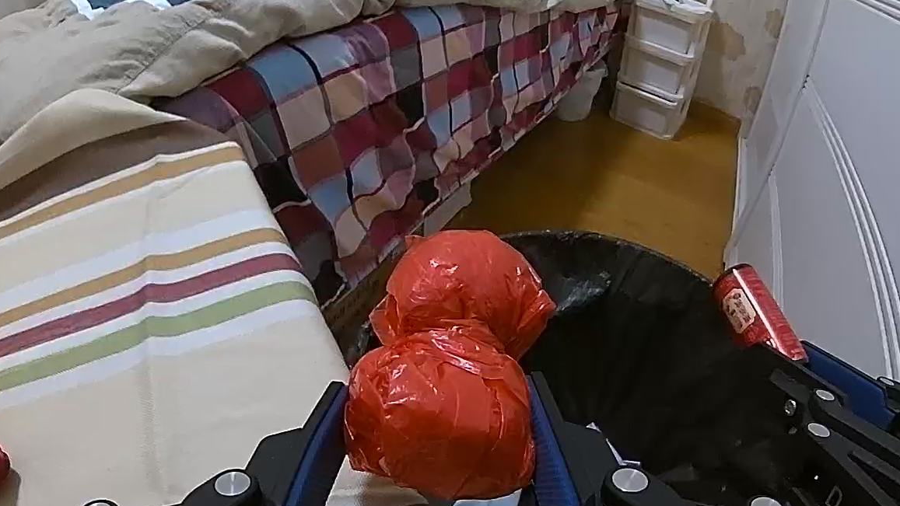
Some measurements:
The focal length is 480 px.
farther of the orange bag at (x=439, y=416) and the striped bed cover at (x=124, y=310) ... The striped bed cover
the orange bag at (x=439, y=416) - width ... 41 mm
